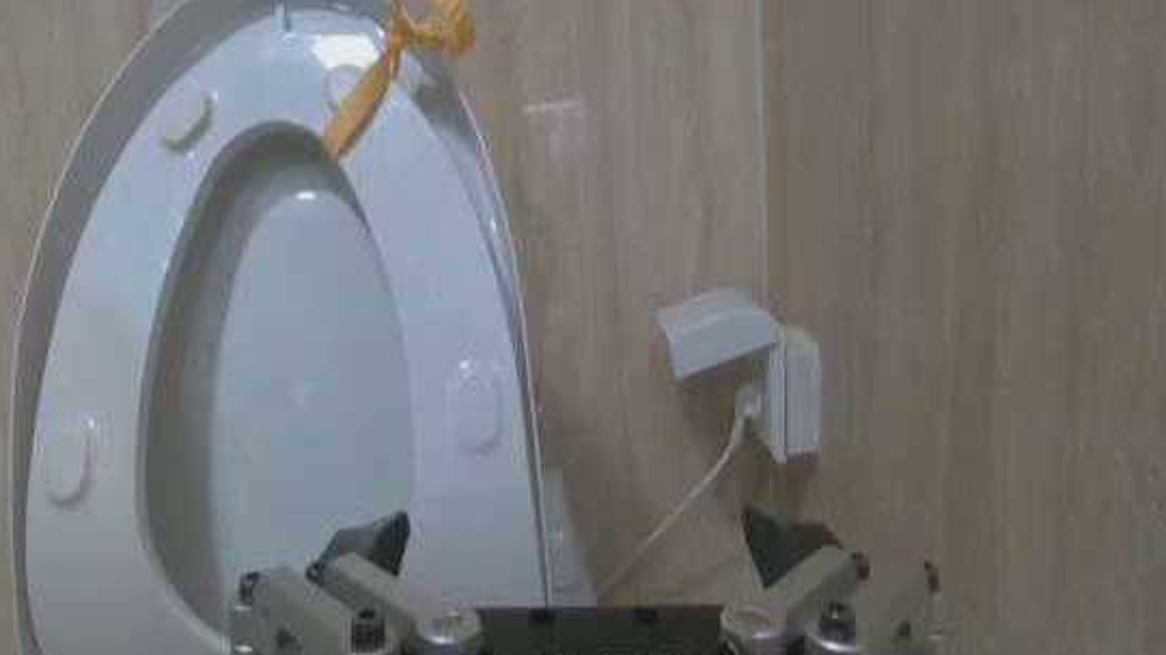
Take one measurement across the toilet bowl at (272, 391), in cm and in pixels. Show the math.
Real size ≈ 39.3 cm
Edges: (13, 416), (526, 367)
Size in pixels = √((526 − 13)² + (416 − 367)²) = 515 px
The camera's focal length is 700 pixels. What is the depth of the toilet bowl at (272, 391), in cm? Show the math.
Distance from the camera = focal length × real size / size in pixels = 700 × 39.3 / 515 = 53.4 cm
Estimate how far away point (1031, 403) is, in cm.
39.3
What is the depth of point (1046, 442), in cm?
38.3
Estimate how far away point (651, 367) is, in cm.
82.3
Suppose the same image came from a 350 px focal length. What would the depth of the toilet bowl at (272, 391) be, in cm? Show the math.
Distance from the camera = focal length × real size / size in pixels = 350 × 39.3 / 515 = 26.7 cm
